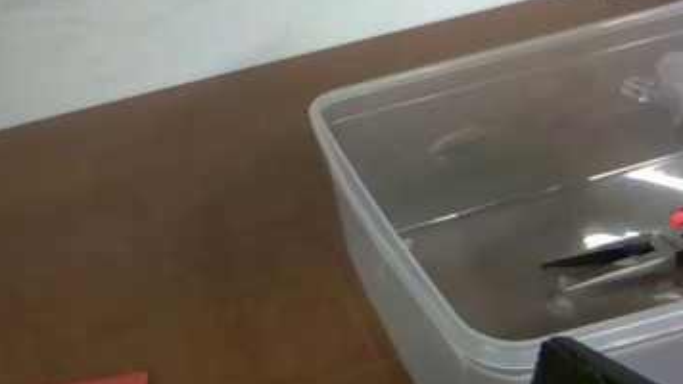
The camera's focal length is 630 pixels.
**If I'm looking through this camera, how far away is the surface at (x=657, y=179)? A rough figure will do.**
about 41 cm

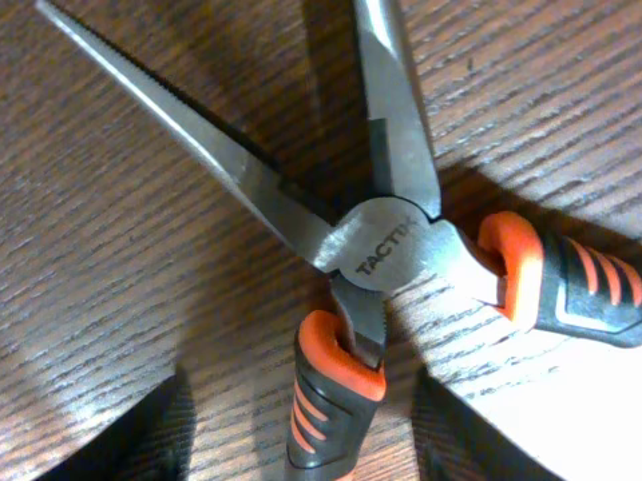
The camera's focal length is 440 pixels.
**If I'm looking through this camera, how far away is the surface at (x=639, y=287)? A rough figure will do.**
about 7 cm

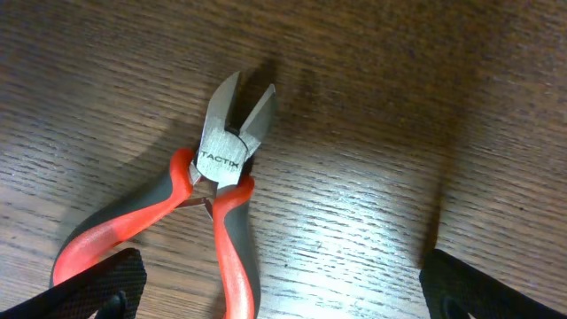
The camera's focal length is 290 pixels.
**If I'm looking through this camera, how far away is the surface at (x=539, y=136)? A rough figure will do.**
about 8 cm

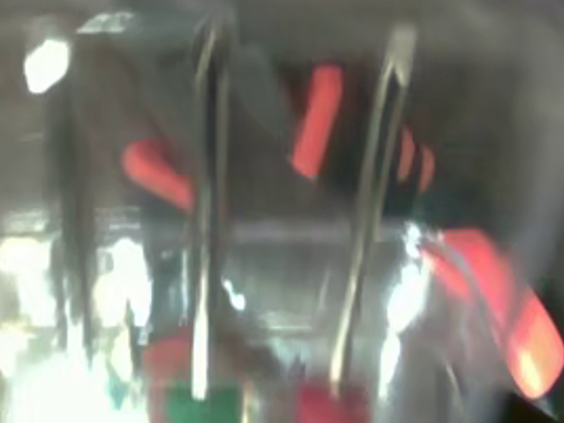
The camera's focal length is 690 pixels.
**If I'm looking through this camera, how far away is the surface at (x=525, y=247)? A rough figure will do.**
about 13 cm

